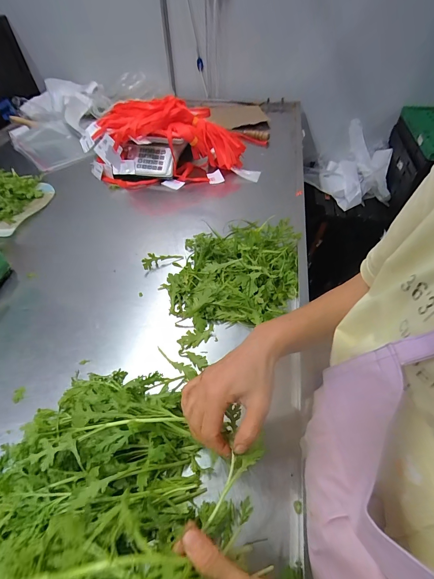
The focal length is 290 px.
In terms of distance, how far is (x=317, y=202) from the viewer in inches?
45.23

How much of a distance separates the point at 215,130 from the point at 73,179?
41.9 centimetres

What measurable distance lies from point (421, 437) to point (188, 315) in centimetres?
39.4

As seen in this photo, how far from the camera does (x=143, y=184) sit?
81.4 centimetres

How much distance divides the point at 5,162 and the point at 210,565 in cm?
129.2

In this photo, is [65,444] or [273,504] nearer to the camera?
[65,444]

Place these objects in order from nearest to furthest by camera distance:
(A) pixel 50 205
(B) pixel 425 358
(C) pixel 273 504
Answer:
(B) pixel 425 358 < (C) pixel 273 504 < (A) pixel 50 205

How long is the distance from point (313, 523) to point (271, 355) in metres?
0.170

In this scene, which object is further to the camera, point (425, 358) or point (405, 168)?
point (405, 168)

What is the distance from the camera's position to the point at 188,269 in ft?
1.910

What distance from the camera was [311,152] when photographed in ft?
4.361

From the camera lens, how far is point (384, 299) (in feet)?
0.840

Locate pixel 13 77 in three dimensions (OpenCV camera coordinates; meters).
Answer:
(-0.746, -0.778, 1.078)

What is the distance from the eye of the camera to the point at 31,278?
1.981 ft

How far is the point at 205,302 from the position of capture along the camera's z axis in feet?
1.738

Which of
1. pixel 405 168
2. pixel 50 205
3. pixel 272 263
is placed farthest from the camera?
pixel 405 168

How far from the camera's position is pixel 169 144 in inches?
31.10

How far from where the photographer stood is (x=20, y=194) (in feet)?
2.469

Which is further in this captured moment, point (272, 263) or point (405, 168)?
point (405, 168)

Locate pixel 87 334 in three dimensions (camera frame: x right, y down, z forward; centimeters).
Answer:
(-23.0, 8.0, 52.2)

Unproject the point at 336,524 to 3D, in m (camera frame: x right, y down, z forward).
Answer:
(0.109, 0.216, 0.269)

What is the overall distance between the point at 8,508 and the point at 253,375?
0.298m

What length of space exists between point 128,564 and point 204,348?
0.311m
